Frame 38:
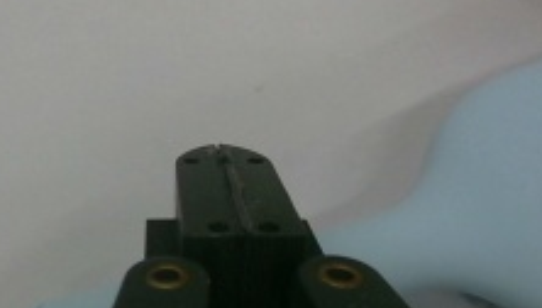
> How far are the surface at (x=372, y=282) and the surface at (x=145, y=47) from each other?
Approx. 169 millimetres
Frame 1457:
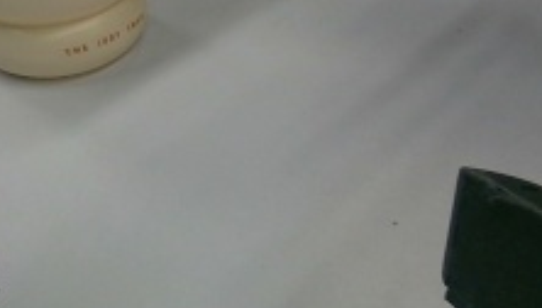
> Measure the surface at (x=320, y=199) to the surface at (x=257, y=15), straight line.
Approx. 153 millimetres
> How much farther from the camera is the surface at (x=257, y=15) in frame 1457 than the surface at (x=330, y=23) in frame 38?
118 millimetres
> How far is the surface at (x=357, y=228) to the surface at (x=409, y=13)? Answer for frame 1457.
Approx. 182 millimetres
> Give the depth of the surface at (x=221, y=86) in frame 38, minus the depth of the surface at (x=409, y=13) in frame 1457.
-148 millimetres
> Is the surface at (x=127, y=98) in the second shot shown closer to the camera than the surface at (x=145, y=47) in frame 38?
No
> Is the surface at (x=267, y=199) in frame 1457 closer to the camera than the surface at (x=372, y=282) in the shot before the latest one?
No
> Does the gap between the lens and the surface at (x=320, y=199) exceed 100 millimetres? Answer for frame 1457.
Yes
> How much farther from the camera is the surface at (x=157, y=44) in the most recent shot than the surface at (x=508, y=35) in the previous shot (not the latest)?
92 millimetres
